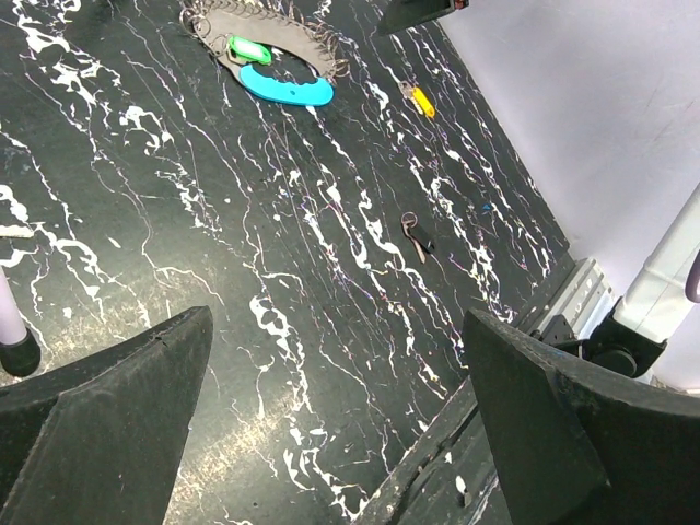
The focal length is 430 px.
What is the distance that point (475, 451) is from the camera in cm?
46.3

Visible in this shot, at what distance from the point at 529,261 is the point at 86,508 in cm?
65.8

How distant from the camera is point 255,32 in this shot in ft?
1.528

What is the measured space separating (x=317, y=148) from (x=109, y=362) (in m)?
0.405

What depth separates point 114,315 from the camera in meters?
0.301

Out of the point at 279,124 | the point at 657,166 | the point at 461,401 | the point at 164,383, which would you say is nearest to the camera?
the point at 164,383

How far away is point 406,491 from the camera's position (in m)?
0.400

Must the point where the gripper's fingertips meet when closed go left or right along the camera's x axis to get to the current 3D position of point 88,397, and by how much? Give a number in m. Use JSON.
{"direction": "left", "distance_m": 0.044}

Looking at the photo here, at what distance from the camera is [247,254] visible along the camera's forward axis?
377 millimetres

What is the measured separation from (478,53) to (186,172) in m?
0.589

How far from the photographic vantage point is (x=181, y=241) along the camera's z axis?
0.346m

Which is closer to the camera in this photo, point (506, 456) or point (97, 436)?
point (97, 436)

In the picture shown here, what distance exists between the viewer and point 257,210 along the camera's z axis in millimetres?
396

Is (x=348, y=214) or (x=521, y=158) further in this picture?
(x=521, y=158)

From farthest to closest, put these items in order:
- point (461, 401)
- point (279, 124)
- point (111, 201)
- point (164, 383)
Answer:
point (461, 401) → point (279, 124) → point (111, 201) → point (164, 383)

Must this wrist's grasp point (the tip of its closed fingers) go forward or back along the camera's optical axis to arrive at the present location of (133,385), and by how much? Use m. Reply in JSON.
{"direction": "back", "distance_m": 0.055}

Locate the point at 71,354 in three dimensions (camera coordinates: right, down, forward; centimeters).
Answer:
(-17.8, 5.8, 27.9)

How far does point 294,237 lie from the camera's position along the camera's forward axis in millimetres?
411

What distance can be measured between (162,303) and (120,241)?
0.056 meters

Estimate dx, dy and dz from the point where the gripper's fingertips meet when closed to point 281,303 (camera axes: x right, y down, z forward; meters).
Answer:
(-0.052, 0.015, 0.232)

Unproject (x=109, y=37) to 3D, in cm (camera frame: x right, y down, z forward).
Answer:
(-20.1, -19.8, 36.6)

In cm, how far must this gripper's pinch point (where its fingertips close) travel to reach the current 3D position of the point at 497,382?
5.7

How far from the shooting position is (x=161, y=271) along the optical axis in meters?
0.329

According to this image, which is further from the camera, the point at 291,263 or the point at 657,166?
the point at 657,166

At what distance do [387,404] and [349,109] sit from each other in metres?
0.339

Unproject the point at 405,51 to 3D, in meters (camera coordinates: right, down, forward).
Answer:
(0.094, -0.318, 0.633)

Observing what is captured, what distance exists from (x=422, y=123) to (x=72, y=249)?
46.4 cm
